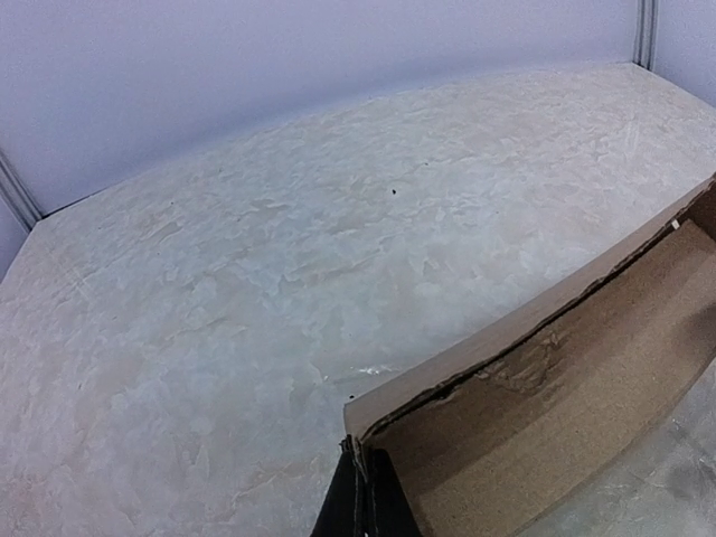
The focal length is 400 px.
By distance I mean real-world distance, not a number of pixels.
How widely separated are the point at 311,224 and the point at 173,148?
1.160 feet

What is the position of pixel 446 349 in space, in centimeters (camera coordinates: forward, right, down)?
(23.2, 5.3, 4.8)

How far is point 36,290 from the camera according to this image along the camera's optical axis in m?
0.38

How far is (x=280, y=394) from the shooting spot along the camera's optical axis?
232mm

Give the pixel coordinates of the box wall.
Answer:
(538, 413)

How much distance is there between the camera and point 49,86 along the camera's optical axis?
0.42 meters

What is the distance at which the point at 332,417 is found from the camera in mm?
214

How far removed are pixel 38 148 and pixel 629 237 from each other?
788 millimetres

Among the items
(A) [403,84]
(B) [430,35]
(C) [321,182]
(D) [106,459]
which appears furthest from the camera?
(A) [403,84]

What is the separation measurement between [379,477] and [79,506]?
251mm

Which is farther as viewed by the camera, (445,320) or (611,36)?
(611,36)

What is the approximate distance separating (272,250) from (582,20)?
0.64 m

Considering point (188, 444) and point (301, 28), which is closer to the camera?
point (188, 444)

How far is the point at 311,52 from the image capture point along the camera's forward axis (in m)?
0.50

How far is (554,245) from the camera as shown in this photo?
272 mm

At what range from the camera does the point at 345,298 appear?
0.28 m

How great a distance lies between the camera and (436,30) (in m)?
0.51

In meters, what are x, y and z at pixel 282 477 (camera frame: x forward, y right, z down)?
(0.193, -0.042, 0.114)
